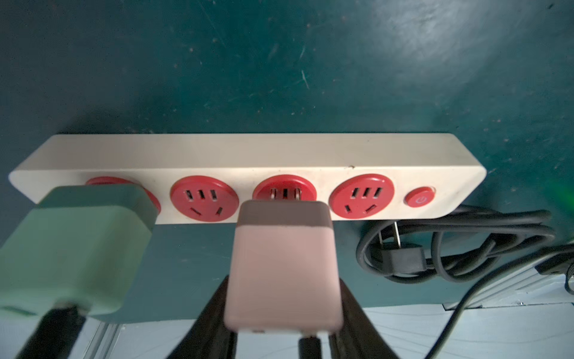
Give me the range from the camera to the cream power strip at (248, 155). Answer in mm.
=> 105
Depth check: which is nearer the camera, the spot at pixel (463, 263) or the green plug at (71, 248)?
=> green plug at (71, 248)
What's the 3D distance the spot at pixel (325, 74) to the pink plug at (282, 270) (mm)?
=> 84
